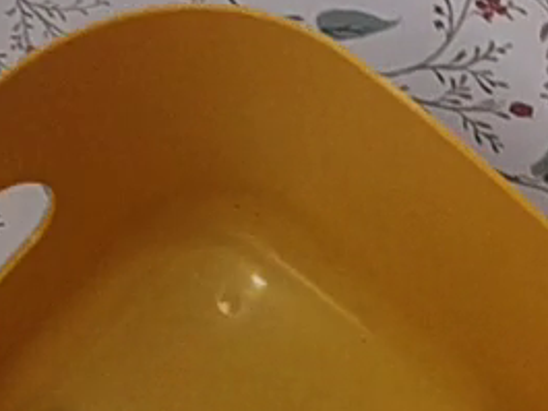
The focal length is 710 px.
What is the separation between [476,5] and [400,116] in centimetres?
16.1

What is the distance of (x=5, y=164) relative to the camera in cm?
15.1

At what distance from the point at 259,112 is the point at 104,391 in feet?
0.38

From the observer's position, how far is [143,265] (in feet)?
0.78

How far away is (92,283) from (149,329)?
0.083ft

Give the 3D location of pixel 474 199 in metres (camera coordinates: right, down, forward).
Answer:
(0.041, -0.002, 0.142)

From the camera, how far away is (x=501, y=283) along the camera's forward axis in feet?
0.53

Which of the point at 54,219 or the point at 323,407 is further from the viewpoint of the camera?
the point at 323,407

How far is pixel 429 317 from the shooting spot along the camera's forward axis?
213 millimetres

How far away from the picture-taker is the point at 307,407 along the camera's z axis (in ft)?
0.76

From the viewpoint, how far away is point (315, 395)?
231 mm

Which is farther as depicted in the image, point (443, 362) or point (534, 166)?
point (534, 166)

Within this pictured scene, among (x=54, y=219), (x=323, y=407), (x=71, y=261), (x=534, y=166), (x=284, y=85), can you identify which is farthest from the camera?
(x=534, y=166)

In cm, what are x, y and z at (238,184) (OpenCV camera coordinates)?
(-1.1, -0.7, 22.5)

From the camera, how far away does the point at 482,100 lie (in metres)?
0.26

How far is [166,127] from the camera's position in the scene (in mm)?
184

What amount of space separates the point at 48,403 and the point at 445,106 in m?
0.18

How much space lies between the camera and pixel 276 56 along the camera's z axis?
14.8cm

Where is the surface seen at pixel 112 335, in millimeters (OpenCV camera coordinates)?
(-56, 43, 234)

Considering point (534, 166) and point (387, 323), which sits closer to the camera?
point (387, 323)

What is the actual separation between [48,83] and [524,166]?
0.18 meters

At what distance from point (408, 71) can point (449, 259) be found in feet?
0.38

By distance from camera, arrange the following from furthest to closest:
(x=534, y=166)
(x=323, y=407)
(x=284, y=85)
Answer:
1. (x=534, y=166)
2. (x=323, y=407)
3. (x=284, y=85)
